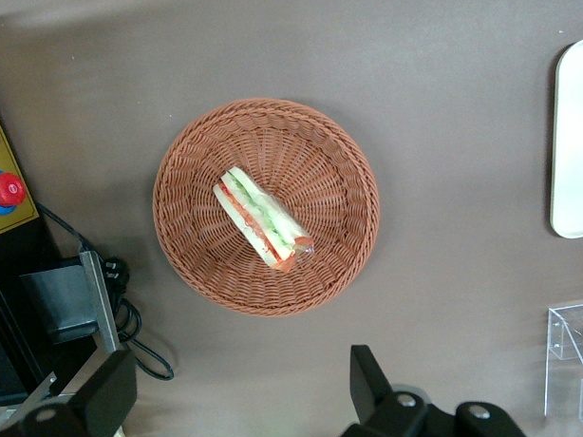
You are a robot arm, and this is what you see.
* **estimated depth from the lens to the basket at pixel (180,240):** 51 cm
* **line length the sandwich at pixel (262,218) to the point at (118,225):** 24 cm
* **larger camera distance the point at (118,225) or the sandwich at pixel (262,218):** the point at (118,225)
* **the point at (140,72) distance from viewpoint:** 48 cm
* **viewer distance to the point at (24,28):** 47 cm
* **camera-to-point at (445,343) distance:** 59 cm
